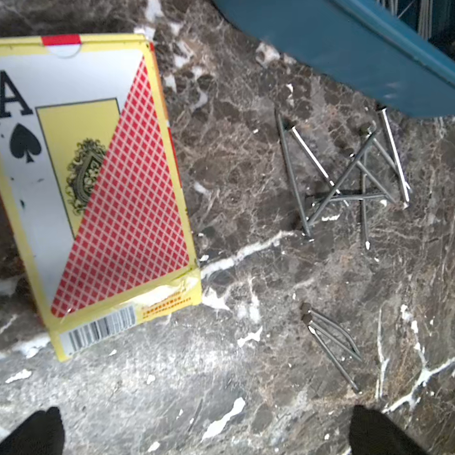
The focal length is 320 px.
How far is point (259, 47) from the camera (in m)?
0.175
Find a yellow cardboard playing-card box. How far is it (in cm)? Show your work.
Location: (66, 95)
Opposite edges: (3, 201), (172, 144)
Apparent size = sqrt((172 - 3)**2 + (201 - 144)**2) = 178 px
True size ~ 6.4 cm
Depth = focal length * true size / apparent size = 320 * 6.4 / 178 = 11.5 cm
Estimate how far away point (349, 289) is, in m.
0.231
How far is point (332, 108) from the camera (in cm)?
20.7
